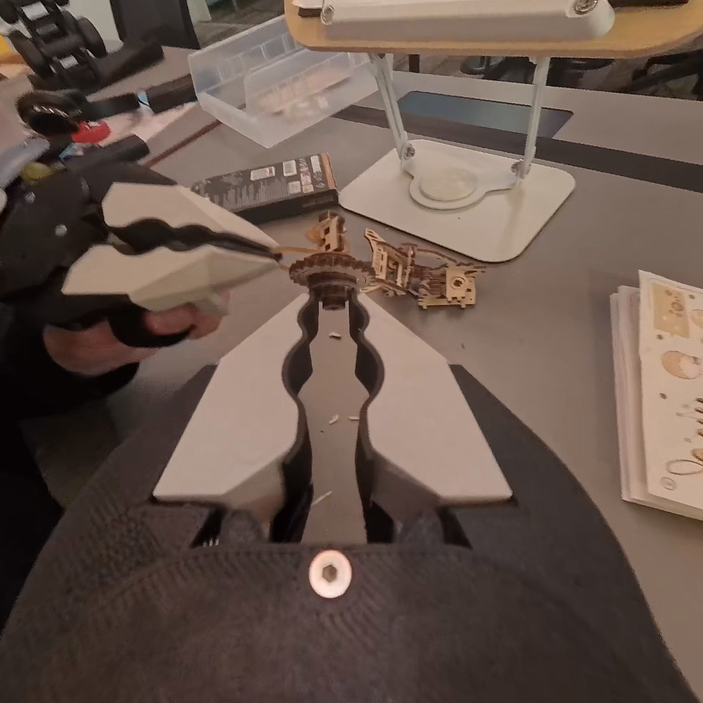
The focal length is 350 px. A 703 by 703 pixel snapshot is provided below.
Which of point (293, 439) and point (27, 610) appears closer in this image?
point (27, 610)

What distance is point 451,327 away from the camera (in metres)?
0.306

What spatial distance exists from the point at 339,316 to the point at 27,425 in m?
0.304

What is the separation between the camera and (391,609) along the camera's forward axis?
0.049 m

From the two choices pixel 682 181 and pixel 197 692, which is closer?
pixel 197 692

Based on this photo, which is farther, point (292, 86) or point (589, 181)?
point (292, 86)

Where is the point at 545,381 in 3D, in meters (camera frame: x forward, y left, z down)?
(0.269, -0.141, 0.020)

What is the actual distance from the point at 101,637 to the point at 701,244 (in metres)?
0.446

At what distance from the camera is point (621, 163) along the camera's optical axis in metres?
0.388

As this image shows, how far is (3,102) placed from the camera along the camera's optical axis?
92.0cm

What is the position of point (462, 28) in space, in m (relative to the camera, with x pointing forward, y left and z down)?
(0.241, -0.079, -0.231)

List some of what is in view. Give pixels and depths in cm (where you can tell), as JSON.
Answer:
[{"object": "clear plastic bin", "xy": [279, 80]}, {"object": "partly built wooden model", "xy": [418, 274], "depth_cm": 29.7}, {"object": "black box", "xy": [268, 187], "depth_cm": 42.3}, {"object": "white document stand", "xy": [462, 199], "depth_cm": 38.3}, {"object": "gear assembly", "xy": [331, 268], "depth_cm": 13.0}, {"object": "instruction booklet", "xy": [688, 401], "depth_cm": 22.9}]

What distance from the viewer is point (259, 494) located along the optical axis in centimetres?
6.7

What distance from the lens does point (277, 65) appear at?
45.6 cm

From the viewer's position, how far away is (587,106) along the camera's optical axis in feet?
1.514

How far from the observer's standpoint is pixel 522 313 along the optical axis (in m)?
0.303

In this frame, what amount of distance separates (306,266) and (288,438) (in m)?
0.076

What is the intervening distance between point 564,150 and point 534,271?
207 millimetres
